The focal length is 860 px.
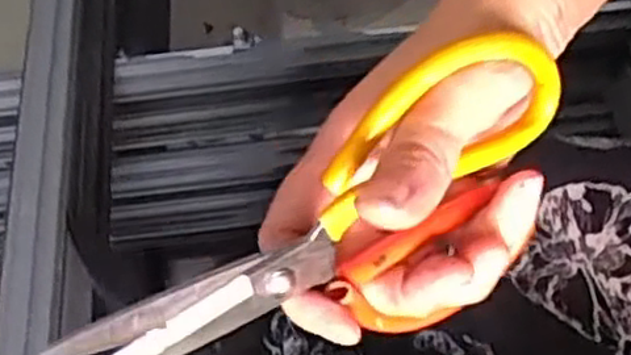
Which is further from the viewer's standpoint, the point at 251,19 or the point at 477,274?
the point at 251,19

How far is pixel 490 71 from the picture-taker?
0.281m

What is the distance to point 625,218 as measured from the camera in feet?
1.385

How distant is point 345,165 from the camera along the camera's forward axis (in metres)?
0.269

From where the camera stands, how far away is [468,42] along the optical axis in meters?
0.273

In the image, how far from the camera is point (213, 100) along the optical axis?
85.2cm

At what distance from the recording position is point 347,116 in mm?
299

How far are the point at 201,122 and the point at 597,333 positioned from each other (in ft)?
1.709

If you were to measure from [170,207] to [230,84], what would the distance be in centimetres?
14.7

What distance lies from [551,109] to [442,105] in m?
0.061

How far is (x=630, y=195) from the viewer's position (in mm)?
426

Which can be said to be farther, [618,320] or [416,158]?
[618,320]

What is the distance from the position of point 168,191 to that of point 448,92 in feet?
2.083

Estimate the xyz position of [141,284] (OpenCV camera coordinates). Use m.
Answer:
(-0.201, 0.123, 0.988)

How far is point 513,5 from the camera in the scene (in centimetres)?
30.3

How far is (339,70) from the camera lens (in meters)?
0.836

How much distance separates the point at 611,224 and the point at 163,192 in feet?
1.767

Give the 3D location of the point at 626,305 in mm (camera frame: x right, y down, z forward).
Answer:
(149, 61, 420)

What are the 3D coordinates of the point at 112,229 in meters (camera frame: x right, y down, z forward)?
(-0.211, 0.054, 0.891)

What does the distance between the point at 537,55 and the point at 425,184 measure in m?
0.076

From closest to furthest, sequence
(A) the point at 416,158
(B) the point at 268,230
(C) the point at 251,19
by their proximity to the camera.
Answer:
(A) the point at 416,158
(B) the point at 268,230
(C) the point at 251,19

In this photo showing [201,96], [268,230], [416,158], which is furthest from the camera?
[201,96]

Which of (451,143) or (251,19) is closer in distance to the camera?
(451,143)
